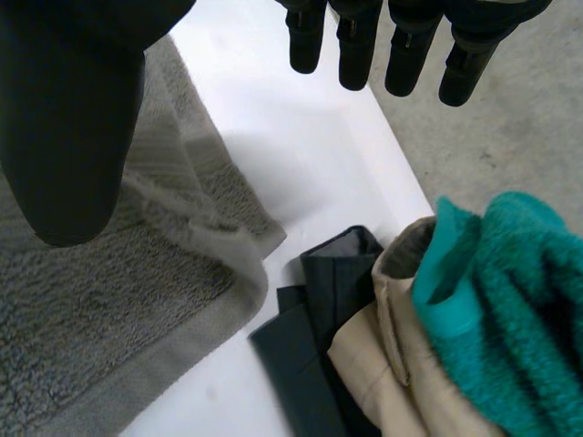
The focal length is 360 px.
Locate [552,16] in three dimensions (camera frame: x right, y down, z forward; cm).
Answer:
(33.5, -25.2, 45.1)

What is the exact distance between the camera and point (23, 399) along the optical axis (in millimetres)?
129

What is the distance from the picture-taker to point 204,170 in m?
0.237

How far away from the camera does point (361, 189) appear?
0.405m

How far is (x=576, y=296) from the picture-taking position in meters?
0.137

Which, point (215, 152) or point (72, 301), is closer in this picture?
point (72, 301)

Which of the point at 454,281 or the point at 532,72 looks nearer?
the point at 454,281

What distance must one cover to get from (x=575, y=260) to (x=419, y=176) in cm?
47.6

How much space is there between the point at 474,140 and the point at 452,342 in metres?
0.462

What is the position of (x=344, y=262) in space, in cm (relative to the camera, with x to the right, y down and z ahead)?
(3.5, 3.0, 22.5)

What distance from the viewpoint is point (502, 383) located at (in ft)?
0.515

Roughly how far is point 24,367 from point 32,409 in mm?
15

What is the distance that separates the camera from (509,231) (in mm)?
161

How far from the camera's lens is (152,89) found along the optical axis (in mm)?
224

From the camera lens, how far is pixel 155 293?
181mm

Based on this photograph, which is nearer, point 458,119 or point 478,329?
point 478,329

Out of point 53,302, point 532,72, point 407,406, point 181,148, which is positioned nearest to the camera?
point 53,302

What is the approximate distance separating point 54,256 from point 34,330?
0.102ft

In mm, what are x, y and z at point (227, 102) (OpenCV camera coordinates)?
(-48, -89, 281)

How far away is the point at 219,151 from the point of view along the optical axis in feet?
0.834

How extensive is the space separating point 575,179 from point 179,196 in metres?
0.532

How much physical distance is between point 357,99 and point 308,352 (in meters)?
0.404

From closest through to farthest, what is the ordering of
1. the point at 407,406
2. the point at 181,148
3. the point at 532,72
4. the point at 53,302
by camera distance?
the point at 53,302, the point at 407,406, the point at 181,148, the point at 532,72
